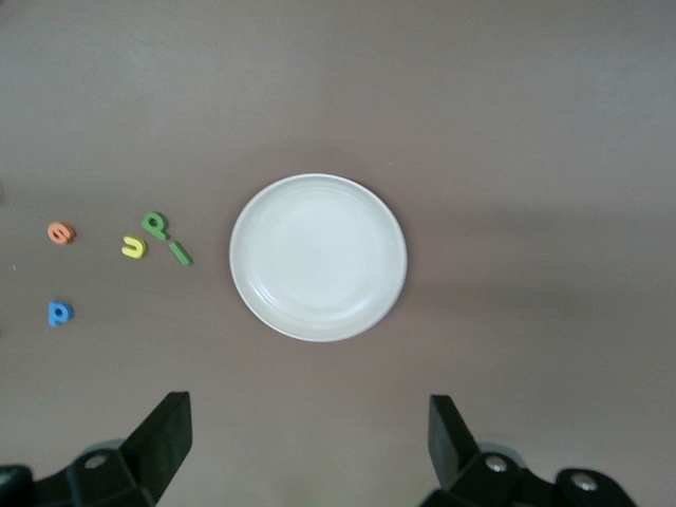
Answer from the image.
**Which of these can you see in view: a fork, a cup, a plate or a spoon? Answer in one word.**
Plate

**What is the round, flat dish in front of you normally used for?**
Serving or holding food

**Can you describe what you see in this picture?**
A round white plate sits on a plain greyish-brown surface with a few small colourful letter shapes to its left, and two black gripper parts show at the bottom edge.

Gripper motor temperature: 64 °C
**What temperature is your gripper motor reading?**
My gripper motor is reading 64 °C.

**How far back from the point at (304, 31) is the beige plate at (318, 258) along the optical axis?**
2.6 inches.

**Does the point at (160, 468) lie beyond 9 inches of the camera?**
No.

